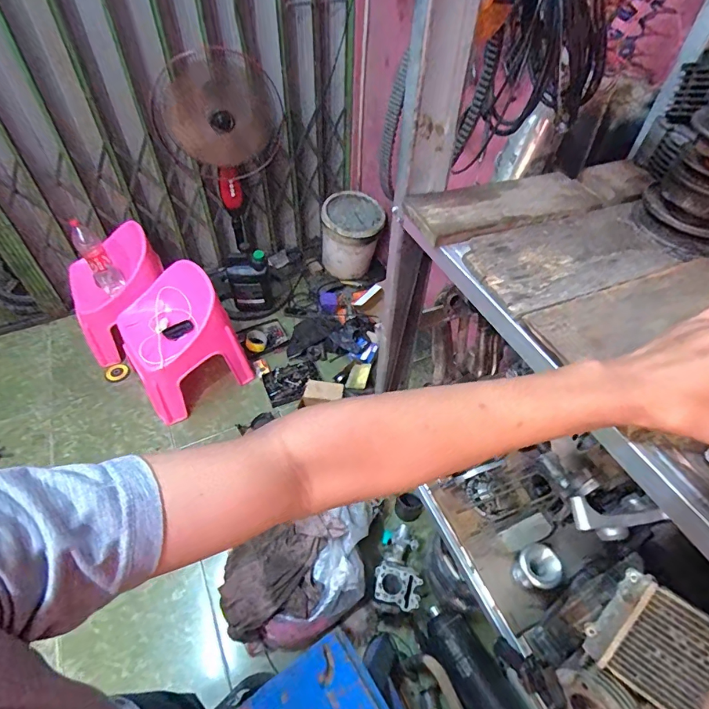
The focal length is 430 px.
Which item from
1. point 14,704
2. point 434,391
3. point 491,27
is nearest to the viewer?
point 14,704

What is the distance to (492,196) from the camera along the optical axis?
65.1cm

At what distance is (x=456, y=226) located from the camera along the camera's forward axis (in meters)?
0.61

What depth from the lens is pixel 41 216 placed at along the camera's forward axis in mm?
1714

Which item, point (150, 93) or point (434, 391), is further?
point (150, 93)

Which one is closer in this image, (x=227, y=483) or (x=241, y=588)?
(x=227, y=483)

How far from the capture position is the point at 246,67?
1.47 m

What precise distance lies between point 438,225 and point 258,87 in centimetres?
127.7

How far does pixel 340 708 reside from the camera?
73.6 cm

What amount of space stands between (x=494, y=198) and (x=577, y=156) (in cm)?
38.1

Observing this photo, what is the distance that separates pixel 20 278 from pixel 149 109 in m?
1.06

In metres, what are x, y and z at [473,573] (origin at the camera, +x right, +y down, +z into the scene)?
(0.242, 0.444, 0.871)

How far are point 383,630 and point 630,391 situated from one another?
117.0 centimetres

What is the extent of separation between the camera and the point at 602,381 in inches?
12.64

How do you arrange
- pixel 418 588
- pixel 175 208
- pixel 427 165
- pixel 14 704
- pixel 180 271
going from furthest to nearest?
pixel 175 208 > pixel 180 271 > pixel 418 588 > pixel 427 165 > pixel 14 704

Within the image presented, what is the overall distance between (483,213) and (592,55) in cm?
22.5

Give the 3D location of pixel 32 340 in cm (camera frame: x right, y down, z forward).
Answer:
(-142.6, -6.3, 190.0)

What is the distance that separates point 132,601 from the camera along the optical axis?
4.005 ft

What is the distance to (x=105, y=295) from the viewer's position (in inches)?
67.36

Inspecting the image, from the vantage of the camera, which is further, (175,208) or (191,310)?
(175,208)

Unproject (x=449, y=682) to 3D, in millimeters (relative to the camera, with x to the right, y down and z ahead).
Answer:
(235, 807, 1056)

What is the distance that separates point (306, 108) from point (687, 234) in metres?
1.56

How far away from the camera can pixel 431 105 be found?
590 mm
